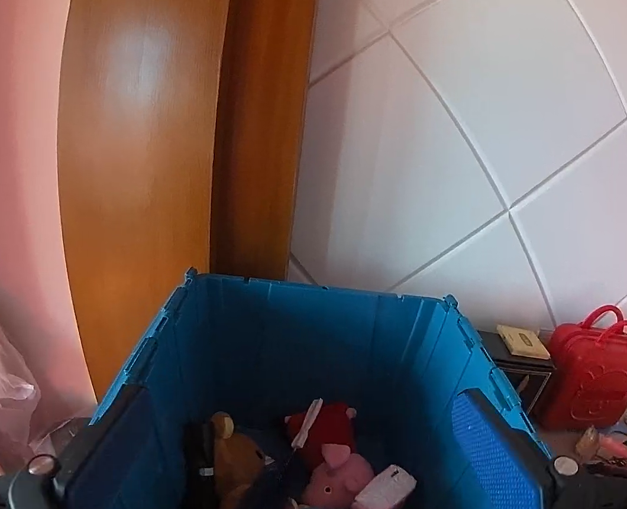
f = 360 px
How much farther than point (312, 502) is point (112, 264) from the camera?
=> About 13.1 centimetres.
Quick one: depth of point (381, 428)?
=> About 61.0 centimetres.
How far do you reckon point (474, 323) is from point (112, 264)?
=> About 75.0 centimetres.
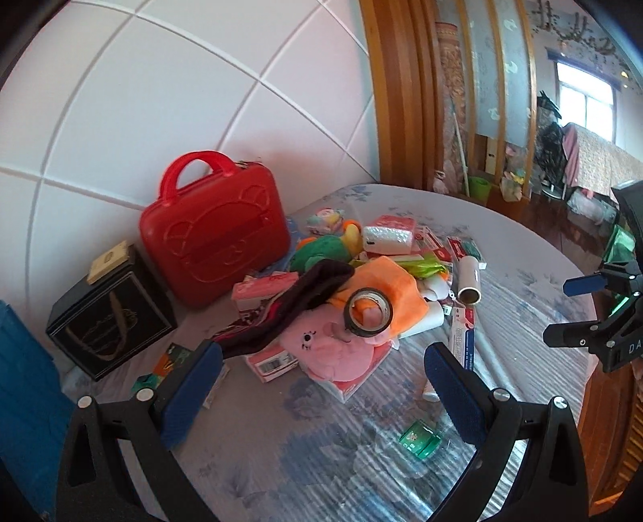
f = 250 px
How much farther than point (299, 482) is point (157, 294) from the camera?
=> About 20.4 centimetres.
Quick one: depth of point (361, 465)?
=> About 24.0 centimetres.
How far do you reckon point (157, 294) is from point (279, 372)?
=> About 31.3 centimetres.
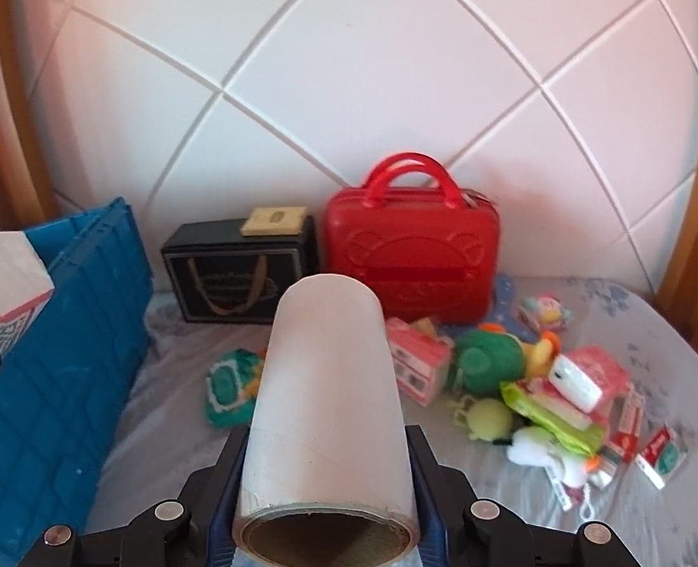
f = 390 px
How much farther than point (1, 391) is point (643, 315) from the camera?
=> About 46.4 centimetres.
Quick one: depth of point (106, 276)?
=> About 49.9 centimetres.
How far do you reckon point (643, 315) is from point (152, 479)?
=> About 104.3 centimetres.
